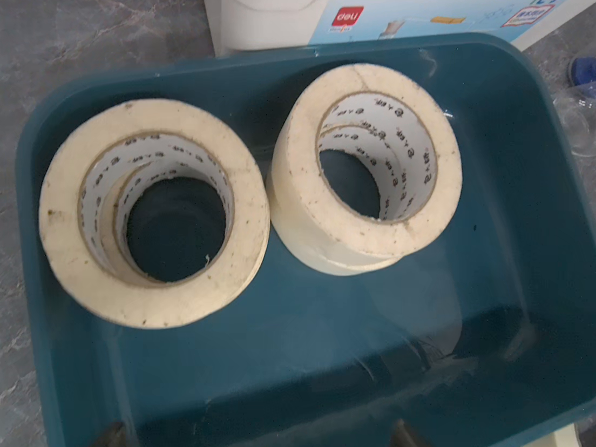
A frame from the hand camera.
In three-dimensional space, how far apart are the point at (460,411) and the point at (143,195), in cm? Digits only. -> 26.1
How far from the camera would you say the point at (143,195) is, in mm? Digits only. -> 252
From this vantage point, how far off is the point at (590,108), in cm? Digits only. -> 38.5
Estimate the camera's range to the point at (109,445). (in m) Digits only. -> 0.081
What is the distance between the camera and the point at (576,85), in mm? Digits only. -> 390
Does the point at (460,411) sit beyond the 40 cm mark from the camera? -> No.
